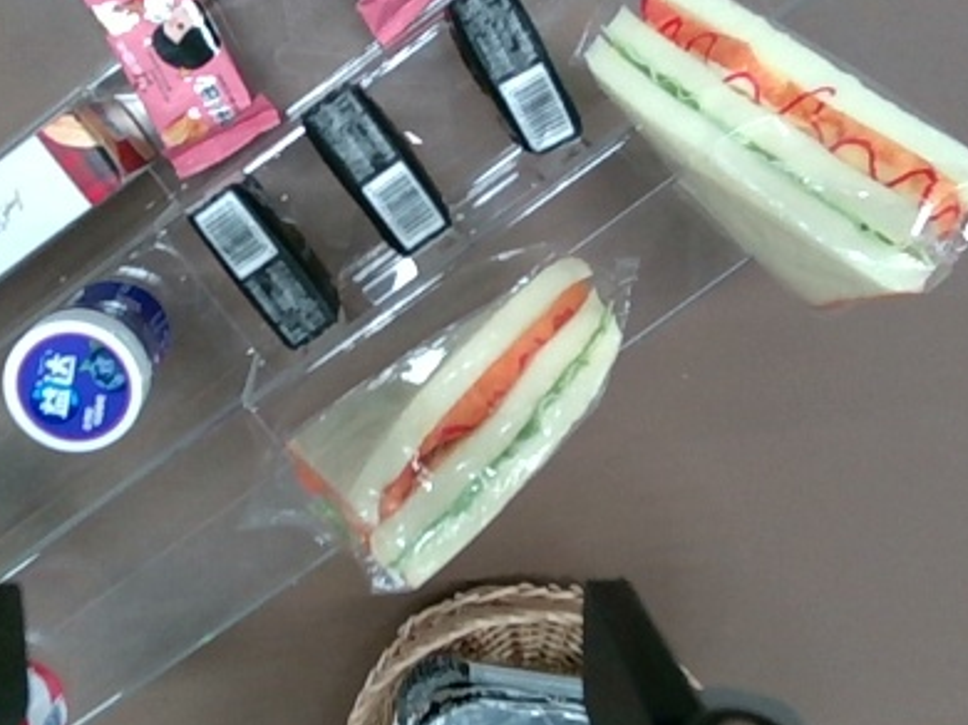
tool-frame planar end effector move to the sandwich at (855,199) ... right 16.0 cm, up 5.4 cm
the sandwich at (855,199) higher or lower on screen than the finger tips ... higher
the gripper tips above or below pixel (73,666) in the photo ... above
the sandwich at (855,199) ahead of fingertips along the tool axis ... 15.3 cm
